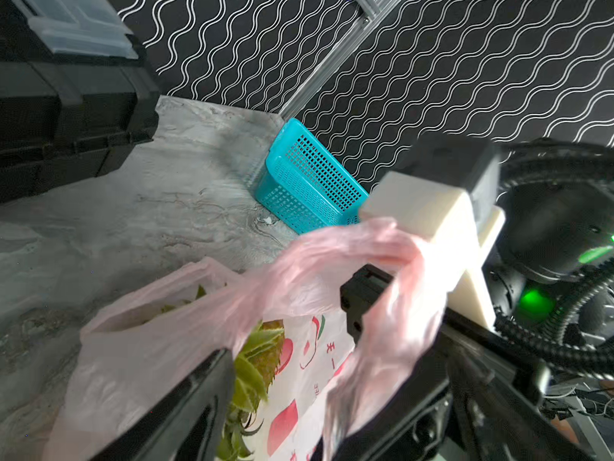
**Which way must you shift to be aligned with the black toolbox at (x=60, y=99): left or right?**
left

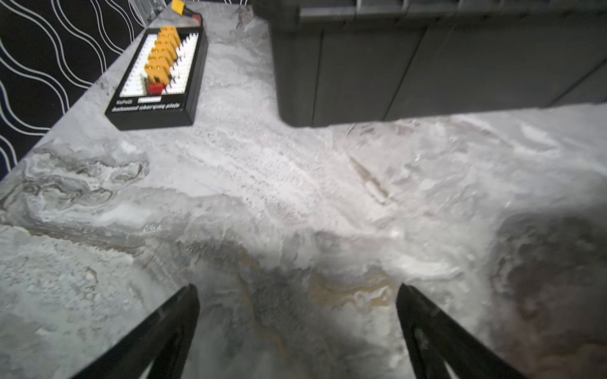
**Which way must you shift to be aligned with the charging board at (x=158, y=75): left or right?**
left

